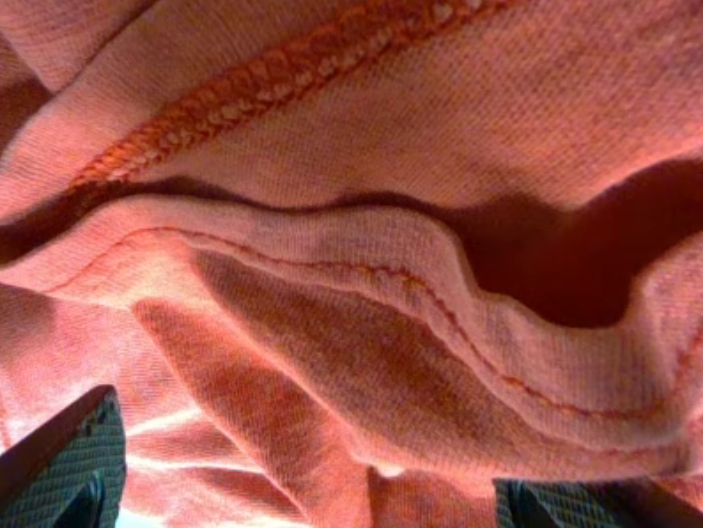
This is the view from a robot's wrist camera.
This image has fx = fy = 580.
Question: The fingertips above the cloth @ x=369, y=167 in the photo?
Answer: No

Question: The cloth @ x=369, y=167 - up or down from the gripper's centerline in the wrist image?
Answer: Up

